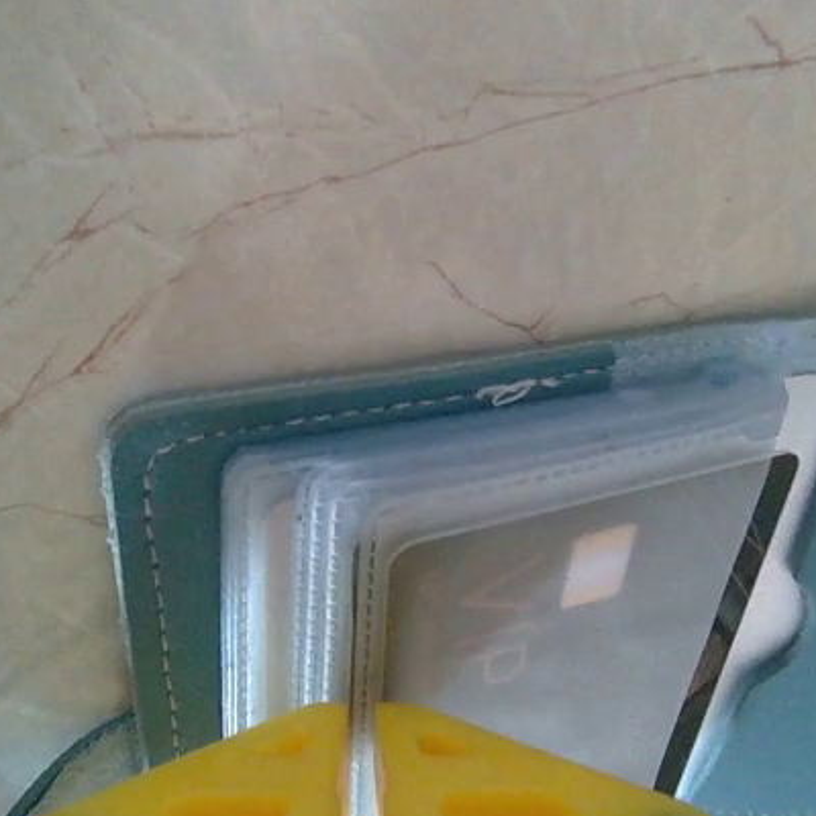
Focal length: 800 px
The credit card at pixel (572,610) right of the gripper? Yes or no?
yes
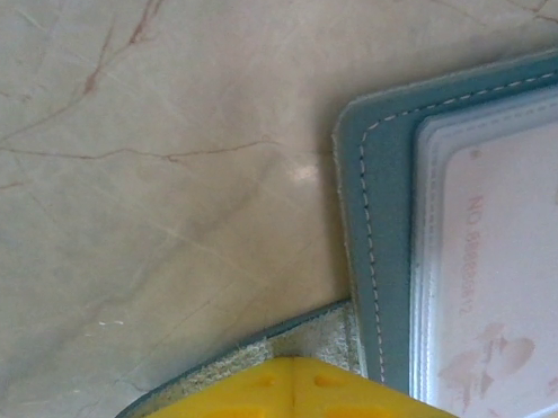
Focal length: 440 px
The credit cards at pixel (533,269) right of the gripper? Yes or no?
yes
